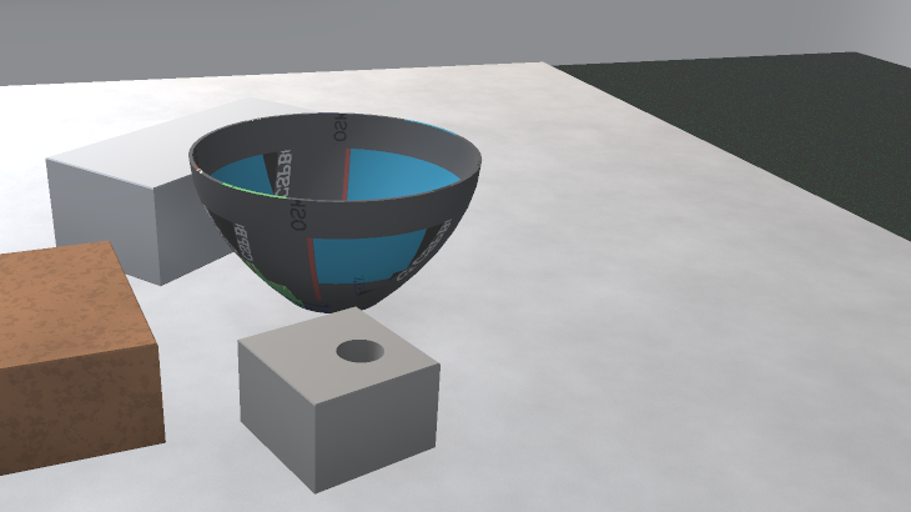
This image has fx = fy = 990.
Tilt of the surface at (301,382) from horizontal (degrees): 1°
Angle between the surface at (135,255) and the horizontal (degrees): 90°
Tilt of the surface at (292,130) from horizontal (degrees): 81°
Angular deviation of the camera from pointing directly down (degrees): 67°
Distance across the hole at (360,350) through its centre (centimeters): 2.1 centimetres
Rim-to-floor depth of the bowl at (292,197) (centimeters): 7.9 centimetres
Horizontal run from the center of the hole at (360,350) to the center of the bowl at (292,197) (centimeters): 14.9 centimetres
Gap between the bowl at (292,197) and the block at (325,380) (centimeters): 3.6 centimetres
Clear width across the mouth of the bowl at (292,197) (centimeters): 15.4 centimetres
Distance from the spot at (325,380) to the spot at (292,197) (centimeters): 10.9 centimetres
